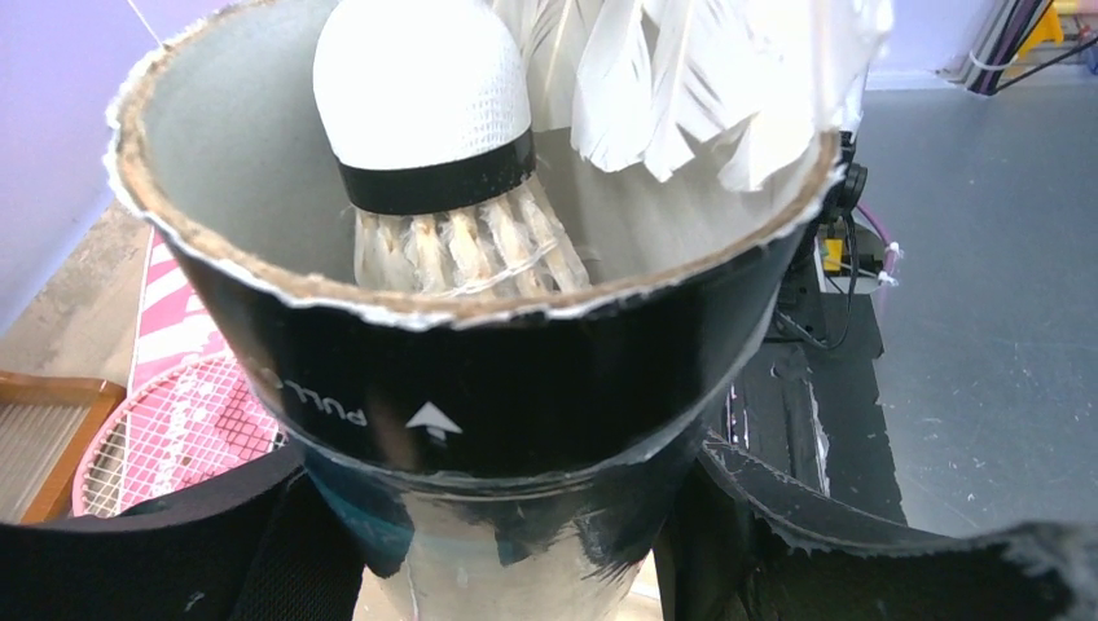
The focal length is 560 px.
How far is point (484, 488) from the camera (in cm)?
6.2
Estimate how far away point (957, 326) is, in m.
0.455
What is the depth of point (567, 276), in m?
0.092
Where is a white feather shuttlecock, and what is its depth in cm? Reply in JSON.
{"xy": [421, 93], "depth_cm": 7.6}
